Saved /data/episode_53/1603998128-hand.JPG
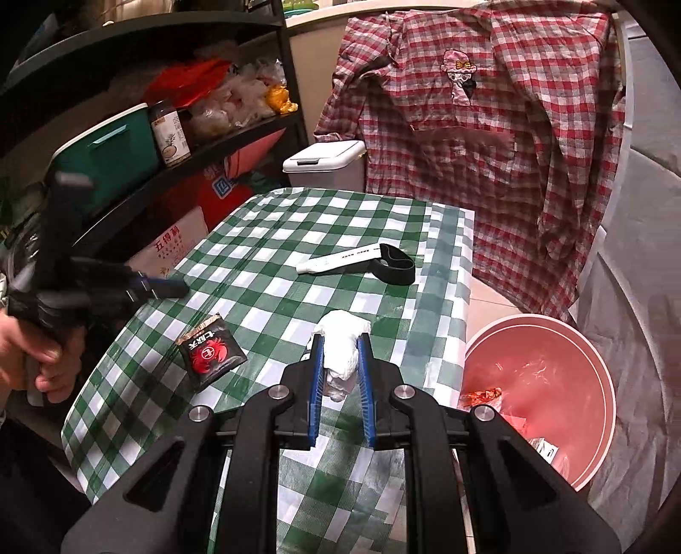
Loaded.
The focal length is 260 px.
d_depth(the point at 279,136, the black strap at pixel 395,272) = 18.3 inches
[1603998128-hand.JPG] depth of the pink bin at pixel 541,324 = 11.0 inches
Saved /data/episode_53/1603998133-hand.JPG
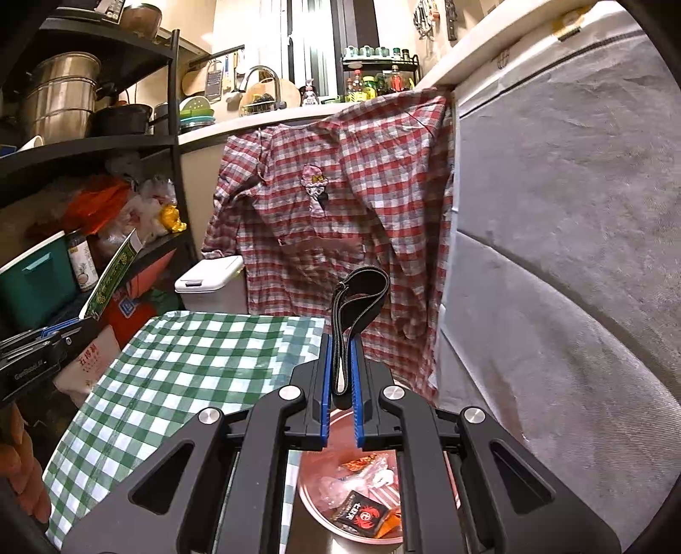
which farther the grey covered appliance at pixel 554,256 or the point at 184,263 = the point at 184,263
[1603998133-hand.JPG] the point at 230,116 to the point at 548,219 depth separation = 39.9 inches
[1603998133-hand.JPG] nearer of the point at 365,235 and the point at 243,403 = the point at 243,403
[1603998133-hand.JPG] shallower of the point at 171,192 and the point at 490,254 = the point at 490,254
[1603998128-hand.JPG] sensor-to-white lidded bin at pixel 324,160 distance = 25.1 inches
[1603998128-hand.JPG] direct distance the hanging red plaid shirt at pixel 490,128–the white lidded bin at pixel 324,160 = 16.9 inches
